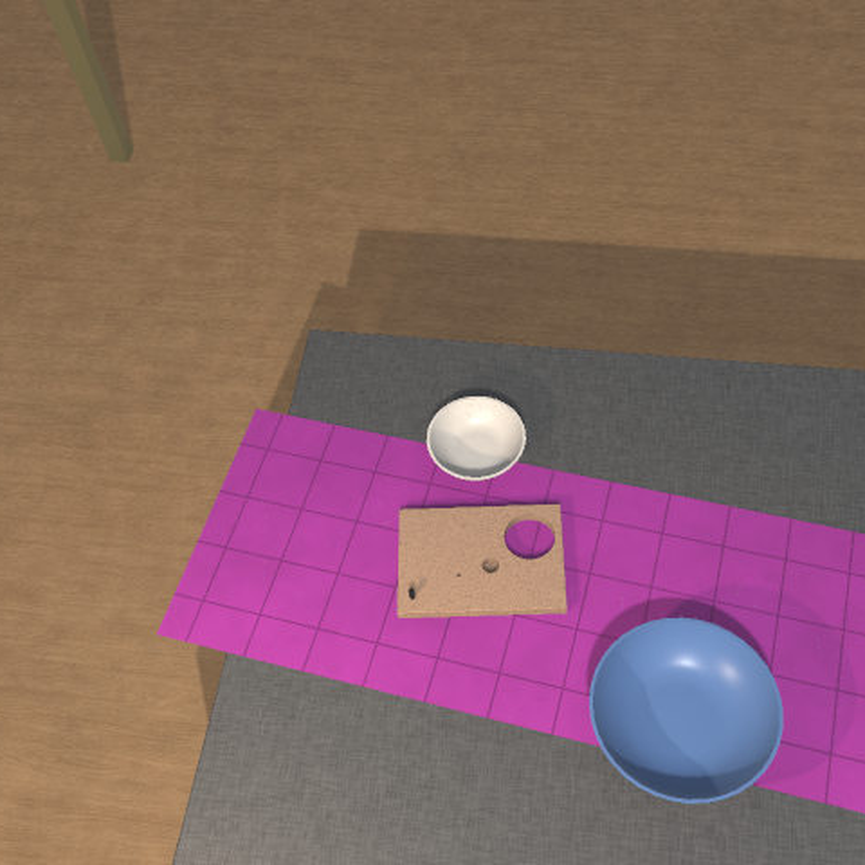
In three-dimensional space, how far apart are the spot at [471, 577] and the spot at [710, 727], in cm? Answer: about 25 cm
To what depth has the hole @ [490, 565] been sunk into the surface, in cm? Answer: about 1 cm
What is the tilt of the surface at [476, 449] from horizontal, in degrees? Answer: about 0°
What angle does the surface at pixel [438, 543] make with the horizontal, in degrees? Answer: about 0°
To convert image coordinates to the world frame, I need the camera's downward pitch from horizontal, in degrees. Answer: about 57°
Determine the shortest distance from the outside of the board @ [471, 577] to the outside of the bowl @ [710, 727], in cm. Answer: about 7 cm
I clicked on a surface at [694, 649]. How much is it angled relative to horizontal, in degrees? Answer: about 44°
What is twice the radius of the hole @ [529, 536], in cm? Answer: about 5 cm
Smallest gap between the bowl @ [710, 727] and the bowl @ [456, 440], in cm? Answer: about 20 cm
